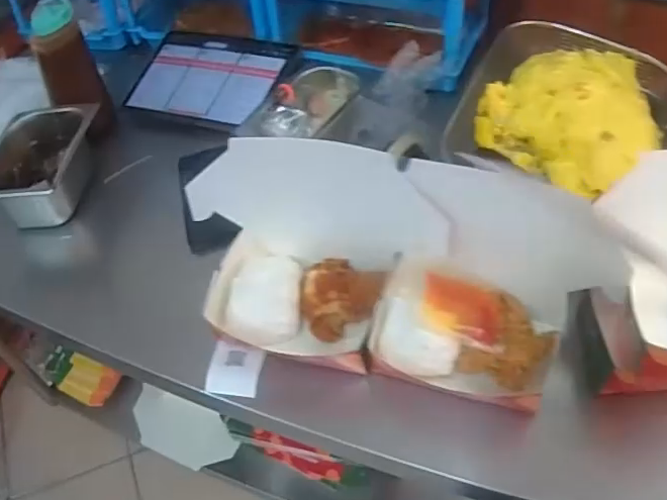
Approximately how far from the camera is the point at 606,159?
68.2 centimetres

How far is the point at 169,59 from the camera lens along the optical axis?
3.127 ft

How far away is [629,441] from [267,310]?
40.4 centimetres

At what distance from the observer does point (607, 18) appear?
87.6cm

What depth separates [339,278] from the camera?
2.192 feet

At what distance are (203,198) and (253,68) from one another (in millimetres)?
331

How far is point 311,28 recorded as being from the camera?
1028 mm

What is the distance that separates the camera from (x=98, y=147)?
934 millimetres

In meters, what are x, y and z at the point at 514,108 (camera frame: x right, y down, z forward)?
(0.224, -0.185, 0.760)

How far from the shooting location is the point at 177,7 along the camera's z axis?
44.74 inches

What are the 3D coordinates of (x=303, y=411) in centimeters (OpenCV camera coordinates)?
(-3.4, 16.3, 62.5)

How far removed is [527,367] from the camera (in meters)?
0.58

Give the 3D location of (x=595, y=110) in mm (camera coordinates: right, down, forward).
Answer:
(313, -181, 708)

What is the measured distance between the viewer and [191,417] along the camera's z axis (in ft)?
4.56
